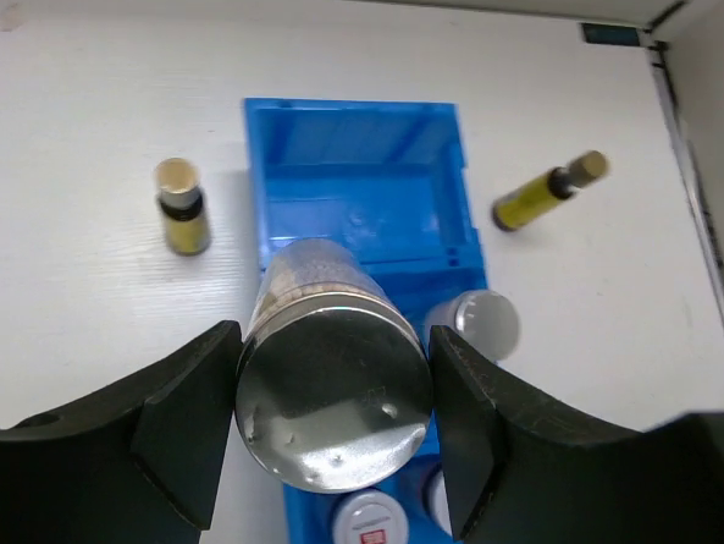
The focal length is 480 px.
Is the distance from the camera to the point at [713, 401] greater than the distance to the point at [29, 58]?
=> yes
Quick check: how far is the point at [713, 401] from the point at [379, 191]? (Unit: cm) Tell me briefly.
=> Roughly 51.3 cm in a straight line.
The point at [277, 492] or the point at [188, 192]: which one is nearer the camera? Tell me briefly.
=> The point at [188, 192] is nearer the lens.
